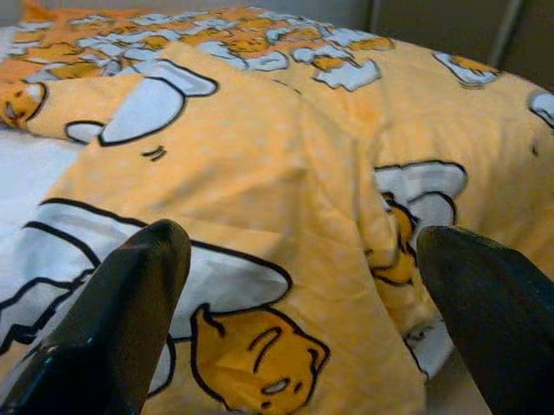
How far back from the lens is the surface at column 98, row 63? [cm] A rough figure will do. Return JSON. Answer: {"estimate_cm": 70}
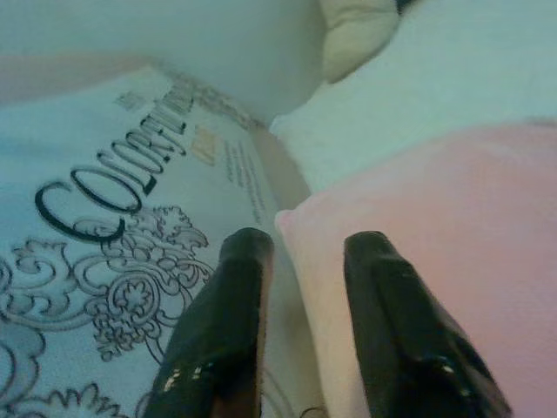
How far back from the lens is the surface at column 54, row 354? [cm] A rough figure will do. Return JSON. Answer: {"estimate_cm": 15}
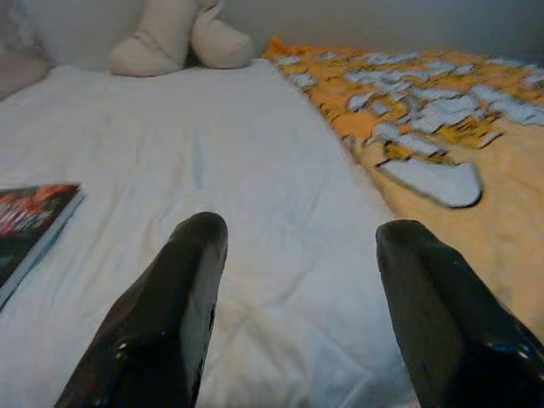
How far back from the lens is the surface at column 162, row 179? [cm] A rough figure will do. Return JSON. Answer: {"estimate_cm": 50}
